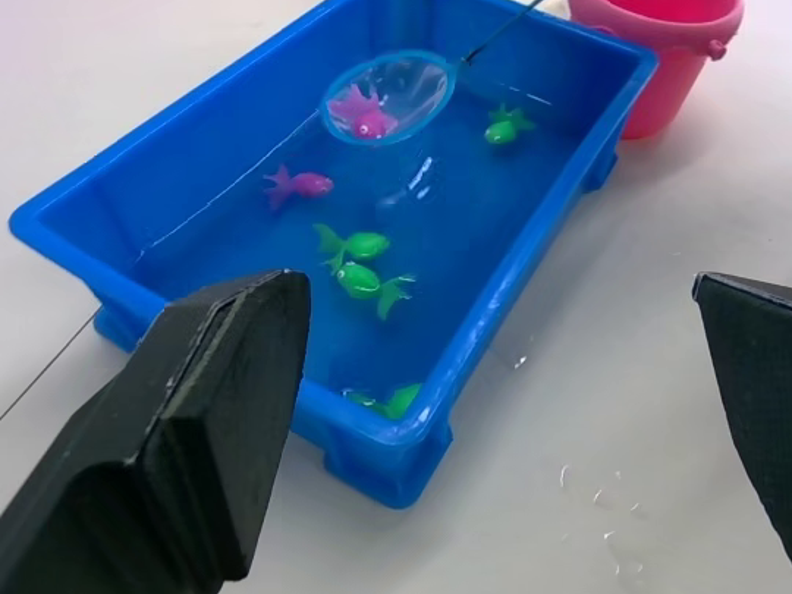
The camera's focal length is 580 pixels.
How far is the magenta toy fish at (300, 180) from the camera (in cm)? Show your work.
Actual size ≈ 3.2 cm
Endpoints: (265, 191), (320, 174)
Size in pixels = √((320 − 265)² + (191 − 174)²) = 58 px
Distance = focal length × actual size ÷ size in pixels = 580 × 3.2 ÷ 58 = 32.0 cm
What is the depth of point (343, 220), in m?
0.321
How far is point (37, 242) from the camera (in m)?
0.223
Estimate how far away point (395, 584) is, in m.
0.231
